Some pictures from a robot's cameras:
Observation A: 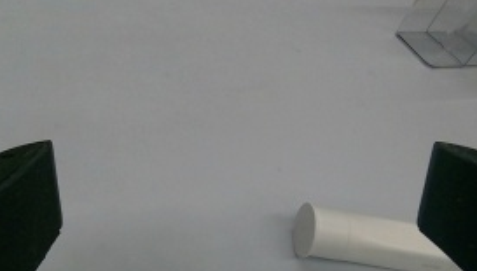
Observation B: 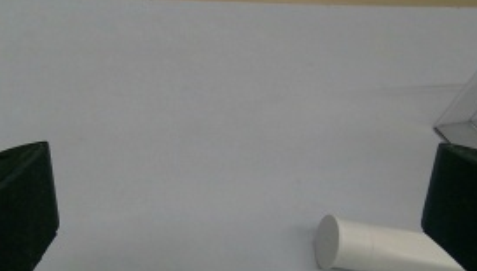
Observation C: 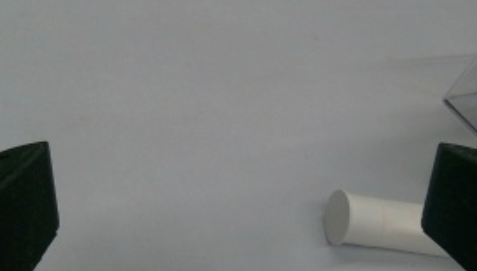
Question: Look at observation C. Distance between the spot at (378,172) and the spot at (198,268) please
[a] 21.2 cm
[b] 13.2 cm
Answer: [b] 13.2 cm

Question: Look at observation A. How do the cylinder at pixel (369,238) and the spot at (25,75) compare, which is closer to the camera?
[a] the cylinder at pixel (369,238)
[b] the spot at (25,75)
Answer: [a] the cylinder at pixel (369,238)

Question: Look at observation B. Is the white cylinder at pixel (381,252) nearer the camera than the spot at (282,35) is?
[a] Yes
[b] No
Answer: [a] Yes

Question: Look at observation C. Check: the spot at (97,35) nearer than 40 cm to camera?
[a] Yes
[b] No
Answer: [a] Yes

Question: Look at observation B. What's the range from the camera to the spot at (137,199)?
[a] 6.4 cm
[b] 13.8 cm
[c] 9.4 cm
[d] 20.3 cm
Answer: [d] 20.3 cm

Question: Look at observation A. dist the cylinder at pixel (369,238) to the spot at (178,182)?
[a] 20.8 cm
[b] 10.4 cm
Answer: [b] 10.4 cm

